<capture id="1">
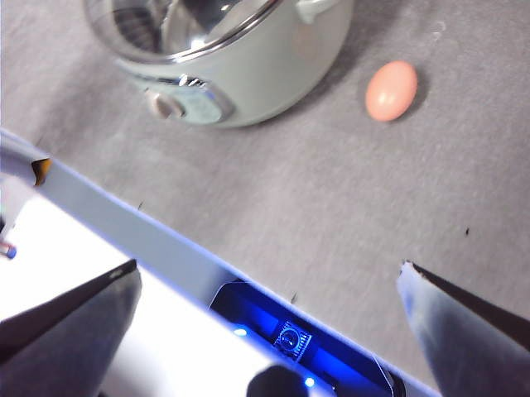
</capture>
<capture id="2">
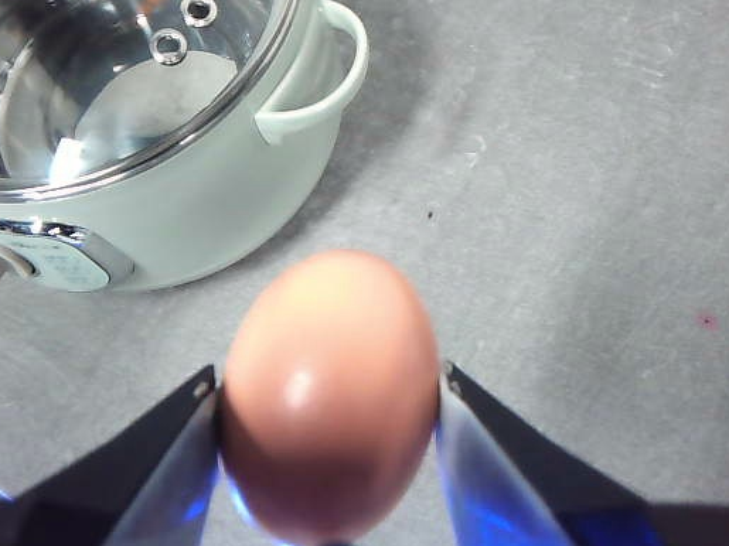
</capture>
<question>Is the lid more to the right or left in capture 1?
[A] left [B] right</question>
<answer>A</answer>
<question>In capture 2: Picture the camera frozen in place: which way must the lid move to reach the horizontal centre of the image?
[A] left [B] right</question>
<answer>B</answer>
